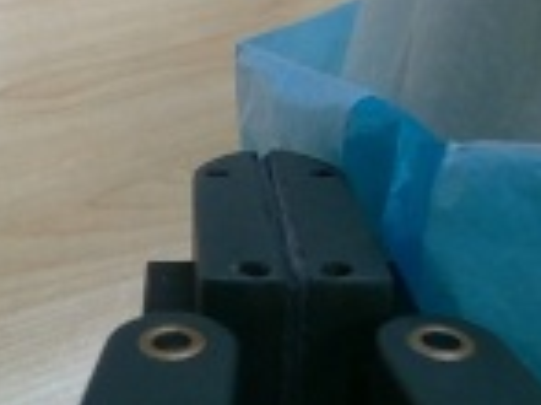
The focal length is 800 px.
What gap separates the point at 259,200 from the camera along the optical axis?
4.19 inches

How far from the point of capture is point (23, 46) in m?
0.29

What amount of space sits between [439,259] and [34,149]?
0.19 m

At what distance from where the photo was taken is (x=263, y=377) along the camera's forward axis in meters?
0.09

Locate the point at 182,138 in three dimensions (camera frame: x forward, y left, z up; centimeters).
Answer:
(28.5, 3.2, 2.3)

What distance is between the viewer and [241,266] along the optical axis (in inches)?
3.51

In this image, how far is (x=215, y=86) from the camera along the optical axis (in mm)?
310

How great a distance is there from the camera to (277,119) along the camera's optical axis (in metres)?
0.14

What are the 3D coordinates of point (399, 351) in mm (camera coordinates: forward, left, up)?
(78, -12, -14)

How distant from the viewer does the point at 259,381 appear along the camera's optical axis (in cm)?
8.9

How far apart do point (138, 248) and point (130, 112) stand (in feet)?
0.20

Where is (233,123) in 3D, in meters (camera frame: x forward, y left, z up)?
(0.299, 0.014, 0.029)

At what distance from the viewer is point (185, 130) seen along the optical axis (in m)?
0.29

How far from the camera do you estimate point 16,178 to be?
25.0 cm

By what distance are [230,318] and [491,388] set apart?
2.8 cm
